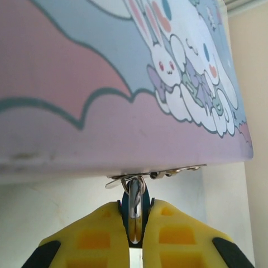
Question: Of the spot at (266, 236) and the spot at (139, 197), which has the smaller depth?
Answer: The spot at (139, 197), I think.

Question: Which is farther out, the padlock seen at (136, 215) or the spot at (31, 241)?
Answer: The farther one is the spot at (31, 241).

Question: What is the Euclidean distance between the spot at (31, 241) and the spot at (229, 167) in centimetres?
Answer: Around 39.1 cm.

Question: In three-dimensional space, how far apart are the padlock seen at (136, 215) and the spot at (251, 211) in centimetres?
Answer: Straight line: 58.3 cm.

